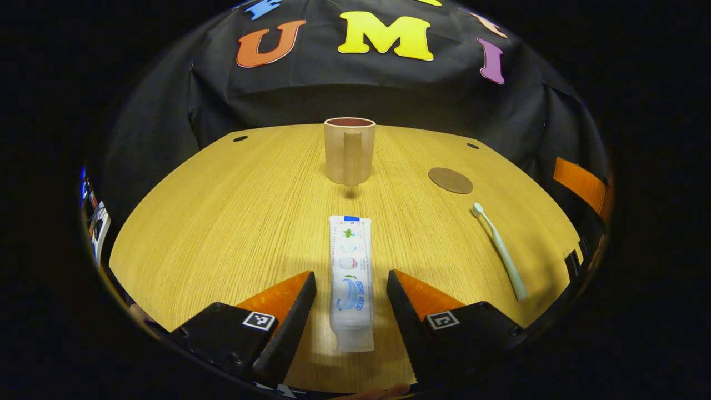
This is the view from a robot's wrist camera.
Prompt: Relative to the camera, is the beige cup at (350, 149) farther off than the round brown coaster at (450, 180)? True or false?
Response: false

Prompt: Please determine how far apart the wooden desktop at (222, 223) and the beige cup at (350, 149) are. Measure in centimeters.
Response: Straight line: 19.7 cm.

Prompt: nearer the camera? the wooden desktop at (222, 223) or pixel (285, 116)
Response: The wooden desktop at (222, 223) is in front.

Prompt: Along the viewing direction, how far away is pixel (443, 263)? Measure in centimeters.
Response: Close to 16.3 cm.

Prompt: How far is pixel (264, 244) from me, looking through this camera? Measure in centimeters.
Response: Looks like 17.2 cm.

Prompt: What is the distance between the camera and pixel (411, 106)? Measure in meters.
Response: Somewhere near 0.523 m.

